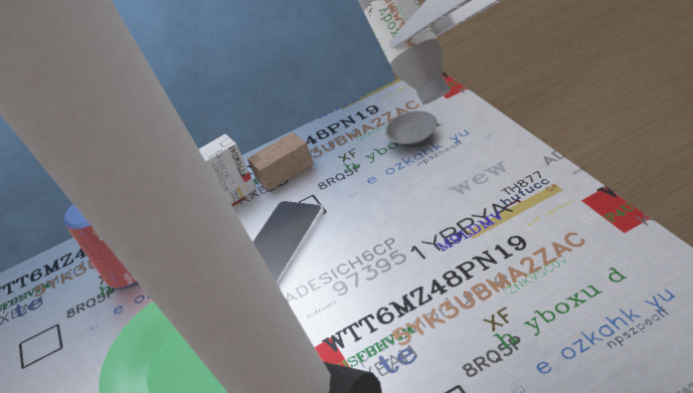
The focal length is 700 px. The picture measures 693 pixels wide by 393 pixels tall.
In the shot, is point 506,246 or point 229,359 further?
point 506,246

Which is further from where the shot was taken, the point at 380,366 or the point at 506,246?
the point at 506,246

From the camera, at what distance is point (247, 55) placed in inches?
49.83

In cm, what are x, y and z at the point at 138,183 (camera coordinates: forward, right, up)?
(33.6, -10.0, 0.6)

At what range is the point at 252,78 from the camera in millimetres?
1293

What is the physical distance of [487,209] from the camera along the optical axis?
0.892 m

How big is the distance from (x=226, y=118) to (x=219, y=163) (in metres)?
0.341

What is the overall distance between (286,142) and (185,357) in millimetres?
363

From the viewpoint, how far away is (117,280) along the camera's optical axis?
0.937 m

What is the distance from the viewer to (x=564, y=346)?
714mm

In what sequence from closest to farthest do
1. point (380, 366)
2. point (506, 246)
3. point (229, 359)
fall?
point (229, 359) < point (380, 366) < point (506, 246)

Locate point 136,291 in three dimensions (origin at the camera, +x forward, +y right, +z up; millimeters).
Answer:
(941, -283, -127)

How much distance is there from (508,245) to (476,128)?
24.3 cm

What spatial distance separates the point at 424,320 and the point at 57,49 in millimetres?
574

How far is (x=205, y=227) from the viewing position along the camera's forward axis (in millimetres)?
374

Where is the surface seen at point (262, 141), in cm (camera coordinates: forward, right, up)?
(137.2, -16.3, 10.7)

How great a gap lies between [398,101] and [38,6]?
87.9 centimetres

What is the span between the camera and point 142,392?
2.615 ft

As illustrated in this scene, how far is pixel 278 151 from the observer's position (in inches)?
40.60

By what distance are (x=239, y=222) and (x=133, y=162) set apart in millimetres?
95

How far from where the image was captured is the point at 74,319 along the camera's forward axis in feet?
3.045

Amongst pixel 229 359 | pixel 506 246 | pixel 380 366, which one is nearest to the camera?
pixel 229 359
